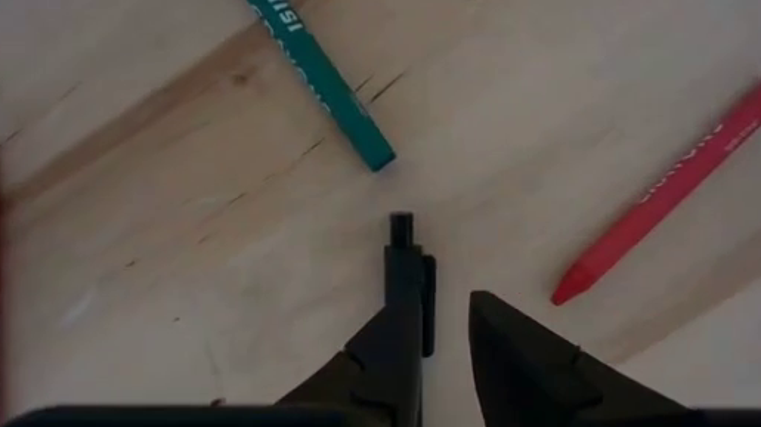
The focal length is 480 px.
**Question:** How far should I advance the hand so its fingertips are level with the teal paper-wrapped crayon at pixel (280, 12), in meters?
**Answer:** Approximately 0.031 m

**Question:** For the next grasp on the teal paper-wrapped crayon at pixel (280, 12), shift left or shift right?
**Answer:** Left

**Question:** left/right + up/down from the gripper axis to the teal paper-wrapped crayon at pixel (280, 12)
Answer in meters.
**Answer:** Left: 0.041 m, then up: 0.066 m

